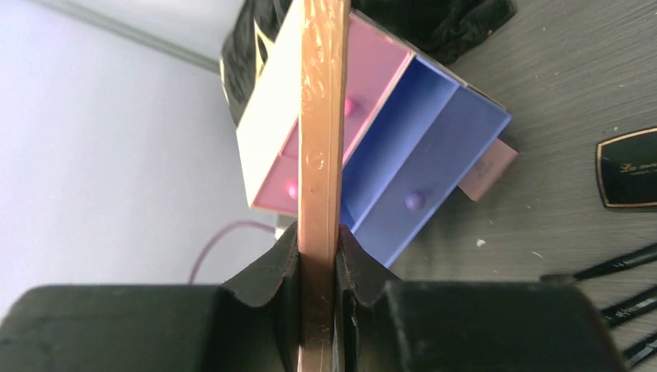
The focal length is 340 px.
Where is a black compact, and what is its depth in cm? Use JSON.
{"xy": [627, 166], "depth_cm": 27.7}
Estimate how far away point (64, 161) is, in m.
0.72
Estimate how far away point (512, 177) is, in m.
0.38
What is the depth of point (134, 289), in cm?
3.4
